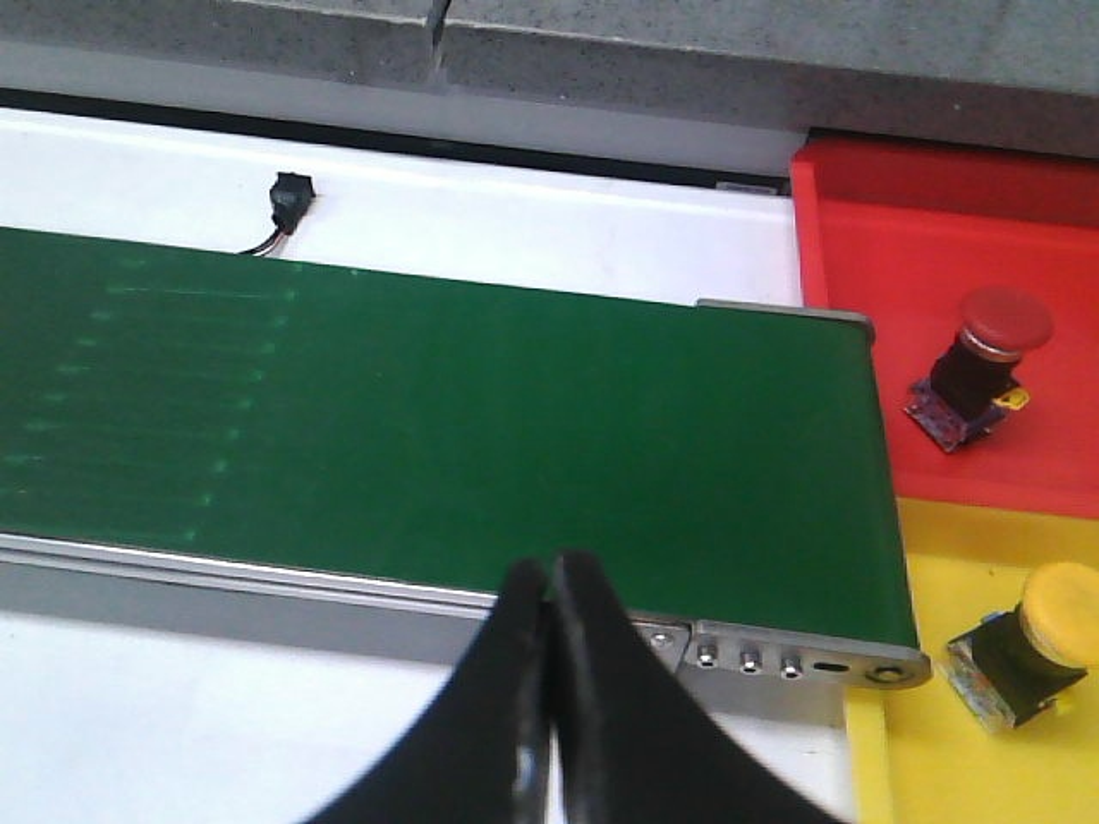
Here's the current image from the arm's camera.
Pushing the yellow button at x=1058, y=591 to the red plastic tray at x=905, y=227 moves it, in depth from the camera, farther
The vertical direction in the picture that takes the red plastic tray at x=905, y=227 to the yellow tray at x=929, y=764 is down.
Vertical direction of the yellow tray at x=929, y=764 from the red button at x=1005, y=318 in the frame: down
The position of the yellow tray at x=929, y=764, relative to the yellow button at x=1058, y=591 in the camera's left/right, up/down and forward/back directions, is 3.0 cm left, 7.3 cm down and 3.2 cm forward.
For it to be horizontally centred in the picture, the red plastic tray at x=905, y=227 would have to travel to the left.
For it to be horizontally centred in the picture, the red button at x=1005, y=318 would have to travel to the left.
